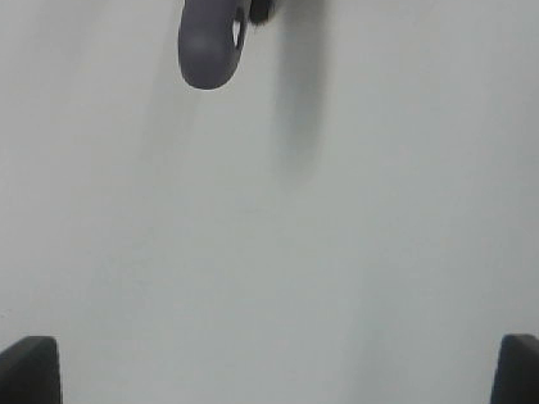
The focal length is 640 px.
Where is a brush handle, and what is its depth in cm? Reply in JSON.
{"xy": [217, 3], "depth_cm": 28.7}
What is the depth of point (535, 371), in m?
0.102
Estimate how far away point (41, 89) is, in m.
0.437
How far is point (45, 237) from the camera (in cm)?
40.2
